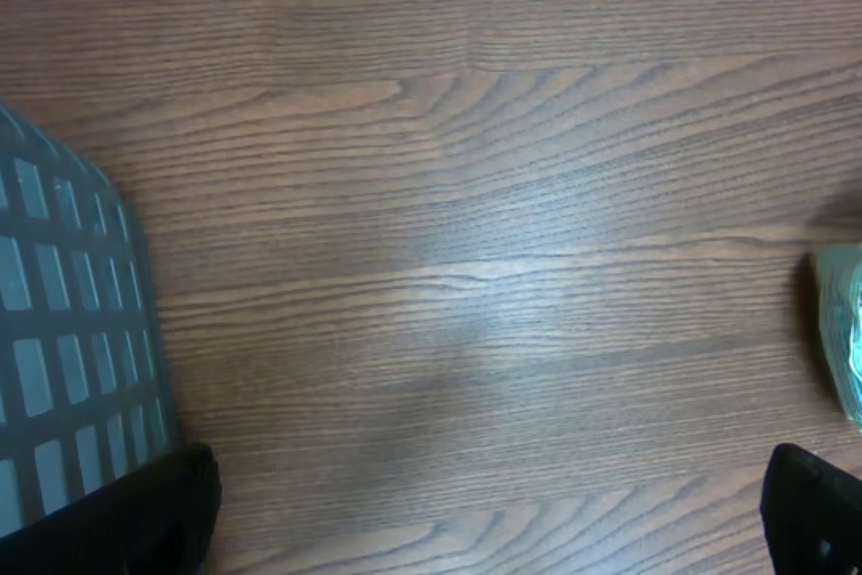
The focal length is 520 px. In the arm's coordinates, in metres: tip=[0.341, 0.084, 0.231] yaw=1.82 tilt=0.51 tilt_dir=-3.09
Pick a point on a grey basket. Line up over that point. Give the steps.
Grey basket: pixel (71, 392)
Going straight down, the gripper lands at: (440, 358)
Error right in the image ≈ -0.149 m
Error up in the image ≈ -0.004 m
Image right, in the arm's axes = (cos(yaw), sin(yaw)) = (cos(1.82), sin(1.82)) = (-0.247, 0.969)
Image up, in the arm's axes = (-sin(yaw), cos(yaw)) = (-0.969, -0.247)
Move = error right × image right + error up × image up = -0.149 × (-0.247, 0.969) + (-0.004) × (-0.969, -0.247) = (0.041, -0.143) m
Goal = tip + move = (0.341, 0.084) + (0.041, -0.143) = (0.382, -0.059) m
Distance to move = √(0.041² + (-0.143)²) = 0.149 m
Already lined up (within 0.02 m)? 0.149 ≥ 0.02, so no
